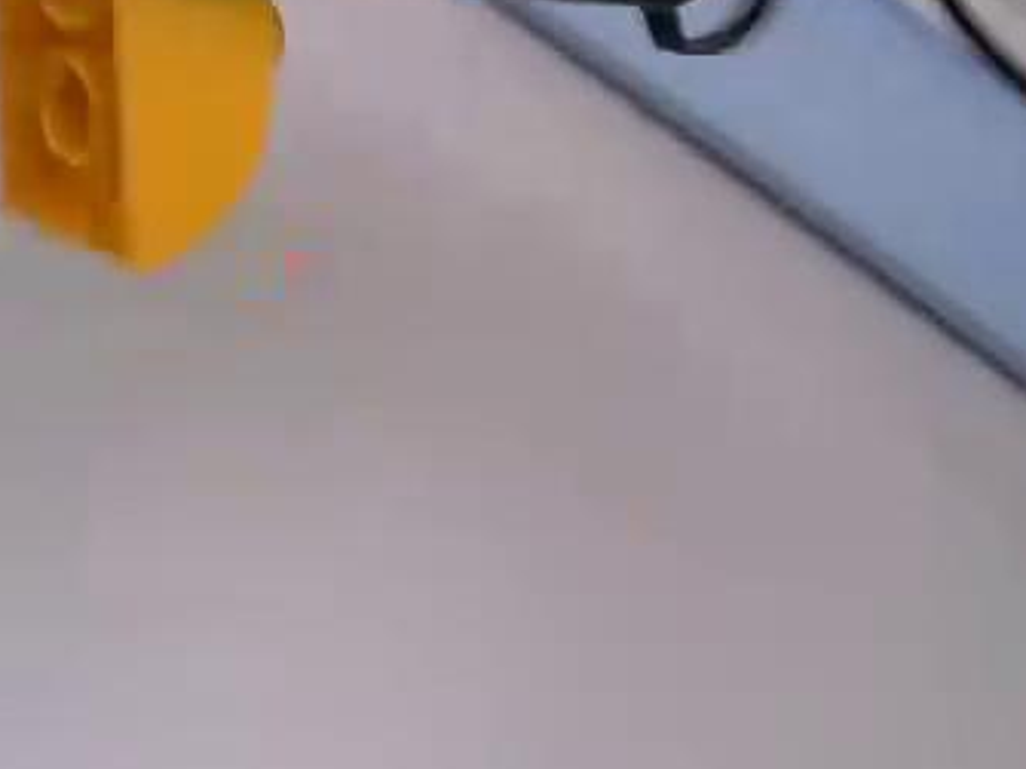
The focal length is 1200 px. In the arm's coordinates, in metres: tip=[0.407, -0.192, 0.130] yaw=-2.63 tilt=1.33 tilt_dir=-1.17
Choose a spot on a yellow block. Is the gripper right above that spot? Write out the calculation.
Yellow block: at (179, 99)
Where the gripper would land: below the picture
Error right in the picture ≈ -0.040 m
Error up in the picture ≈ 0.066 m
Picture right, in the arm's axes = (cos(yaw), sin(yaw)) = (cos(-2.63), sin(-2.63)) = (-0.872, -0.490)
Picture up, in the arm's axes = (-sin(yaw), cos(yaw)) = (0.490, -0.872)
Move = error right × picture right + error up × picture up = -0.040 × (-0.872, -0.490) + 0.066 × (0.490, -0.872) = (0.067, -0.038) m
New position = tip + move = (0.407, -0.192) + (0.067, -0.038) = (0.474, -0.230) m
Distance to move = √(0.067² + (-0.038)²) = 0.077 m
Lined up (within 0.02 m)? 0.077 ≥ 0.02, so no
